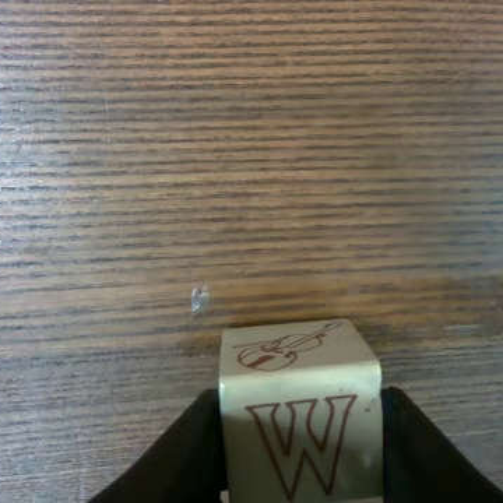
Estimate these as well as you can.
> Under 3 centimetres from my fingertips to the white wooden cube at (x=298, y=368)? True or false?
true
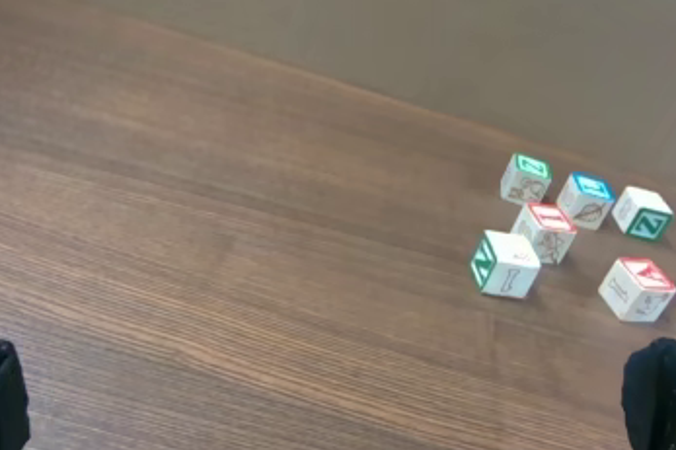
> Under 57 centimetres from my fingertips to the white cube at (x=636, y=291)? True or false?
true
